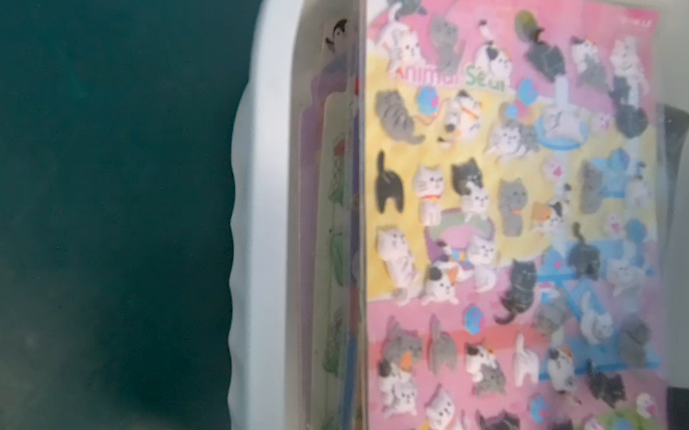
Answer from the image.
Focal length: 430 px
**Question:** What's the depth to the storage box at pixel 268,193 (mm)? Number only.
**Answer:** 69

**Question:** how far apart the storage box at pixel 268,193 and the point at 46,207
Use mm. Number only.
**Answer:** 75

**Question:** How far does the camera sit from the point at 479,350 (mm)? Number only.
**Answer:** 108

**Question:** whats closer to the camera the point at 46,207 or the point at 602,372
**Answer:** point at 46,207

